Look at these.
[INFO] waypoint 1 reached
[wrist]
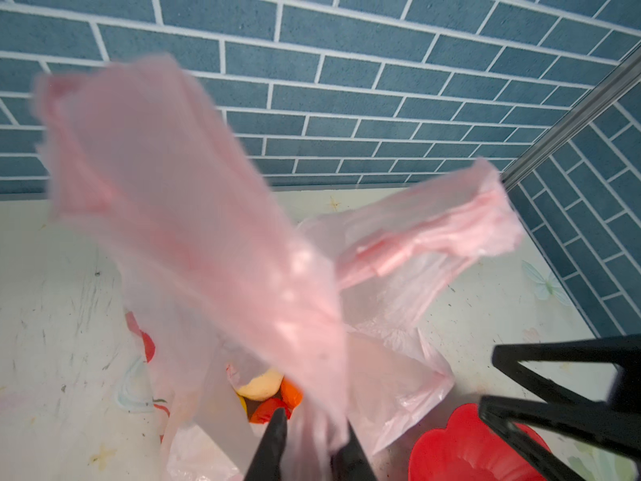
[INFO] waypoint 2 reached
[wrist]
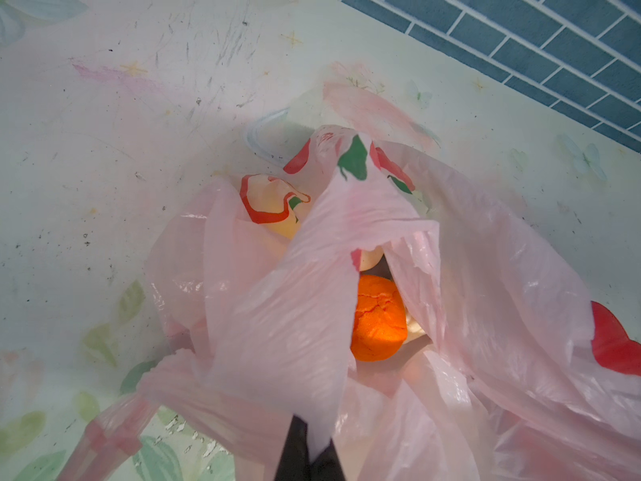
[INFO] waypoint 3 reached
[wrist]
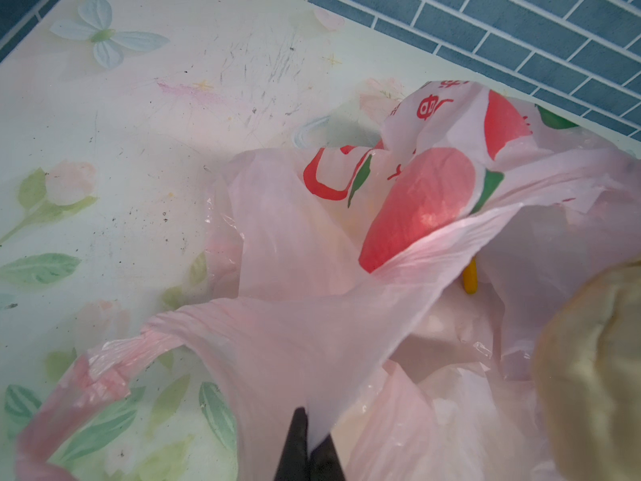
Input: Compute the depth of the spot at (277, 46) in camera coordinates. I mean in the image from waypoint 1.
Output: Its depth is about 34.4 centimetres.
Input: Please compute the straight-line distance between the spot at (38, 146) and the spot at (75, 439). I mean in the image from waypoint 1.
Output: My estimate is 34.3 centimetres.
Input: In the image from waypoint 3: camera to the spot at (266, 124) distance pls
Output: Roughly 33.5 centimetres from the viewpoint.
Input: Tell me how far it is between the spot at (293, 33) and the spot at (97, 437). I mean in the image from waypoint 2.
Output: Just about 44.1 centimetres.
